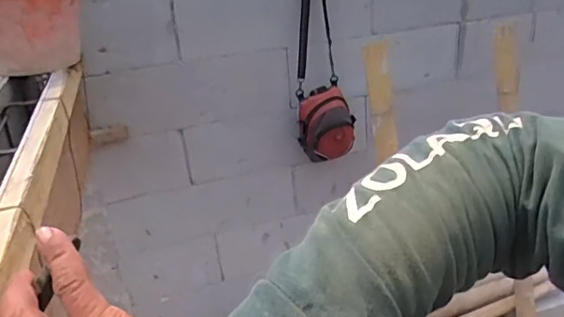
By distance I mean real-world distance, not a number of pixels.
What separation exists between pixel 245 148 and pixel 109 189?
17.50 inches

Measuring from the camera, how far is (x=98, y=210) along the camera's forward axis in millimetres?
1721

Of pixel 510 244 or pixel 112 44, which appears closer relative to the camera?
pixel 510 244

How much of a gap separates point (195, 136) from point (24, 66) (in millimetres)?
609

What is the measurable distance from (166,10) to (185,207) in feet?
2.153

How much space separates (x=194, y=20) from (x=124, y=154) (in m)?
0.471

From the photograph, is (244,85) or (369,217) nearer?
(369,217)

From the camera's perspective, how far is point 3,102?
3.639 feet

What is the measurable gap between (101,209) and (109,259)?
0.590 feet

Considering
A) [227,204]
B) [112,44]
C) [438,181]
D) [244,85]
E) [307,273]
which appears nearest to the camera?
[307,273]

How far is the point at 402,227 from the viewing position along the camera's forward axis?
0.275 metres

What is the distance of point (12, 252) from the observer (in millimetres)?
615

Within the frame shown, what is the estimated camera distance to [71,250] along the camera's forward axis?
0.278m

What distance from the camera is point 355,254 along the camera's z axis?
263 millimetres

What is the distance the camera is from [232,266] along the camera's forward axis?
194.5cm

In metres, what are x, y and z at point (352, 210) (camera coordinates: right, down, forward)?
(0.038, 0.028, 0.286)

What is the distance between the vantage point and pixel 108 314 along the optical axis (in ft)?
0.861

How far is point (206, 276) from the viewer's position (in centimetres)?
193.5

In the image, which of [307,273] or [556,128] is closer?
[307,273]

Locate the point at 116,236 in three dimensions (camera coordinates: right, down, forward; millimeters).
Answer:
(-538, 252, 1772)

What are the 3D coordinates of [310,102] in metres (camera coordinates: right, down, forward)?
(0.087, -0.174, 1.632)

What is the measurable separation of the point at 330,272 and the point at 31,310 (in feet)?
0.488

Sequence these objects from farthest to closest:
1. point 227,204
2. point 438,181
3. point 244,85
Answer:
point 227,204 → point 244,85 → point 438,181
